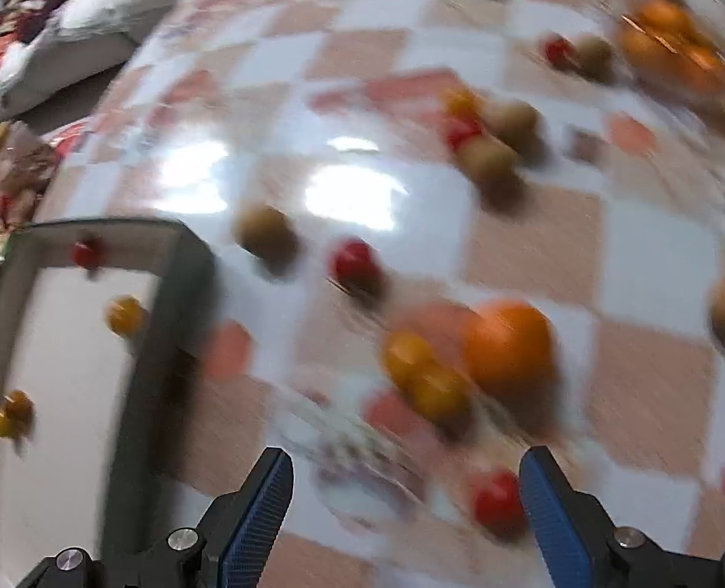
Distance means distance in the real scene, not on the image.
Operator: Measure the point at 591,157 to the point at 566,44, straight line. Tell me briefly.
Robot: About 0.086 meters, straight-line.
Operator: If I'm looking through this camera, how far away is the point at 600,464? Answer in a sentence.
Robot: It's 0.141 meters away.
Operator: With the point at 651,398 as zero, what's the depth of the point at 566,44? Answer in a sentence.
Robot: It's 0.062 meters deeper.
